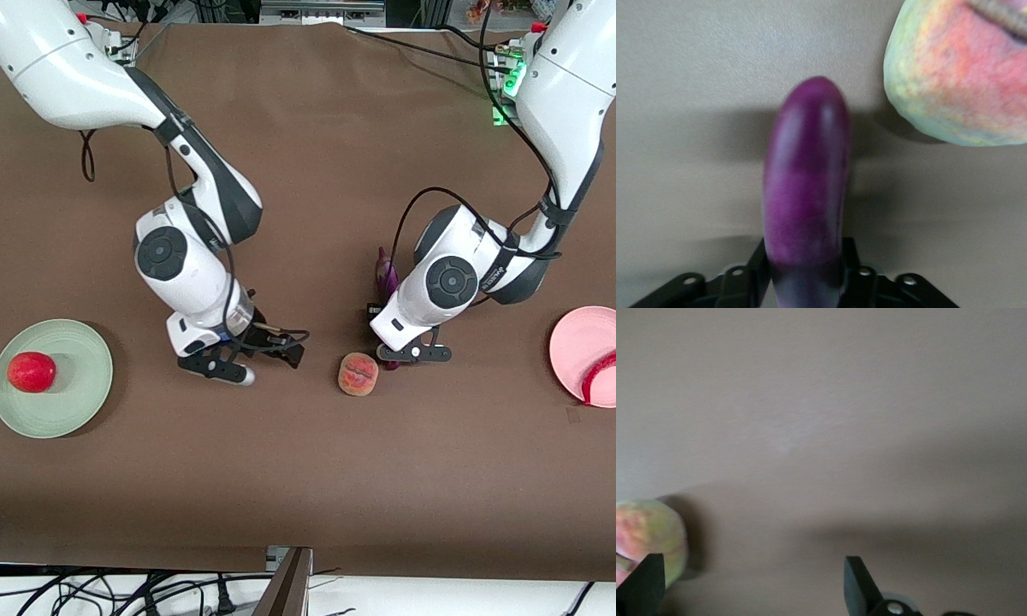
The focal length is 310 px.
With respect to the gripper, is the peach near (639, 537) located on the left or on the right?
Left
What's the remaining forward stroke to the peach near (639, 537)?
5.9 cm
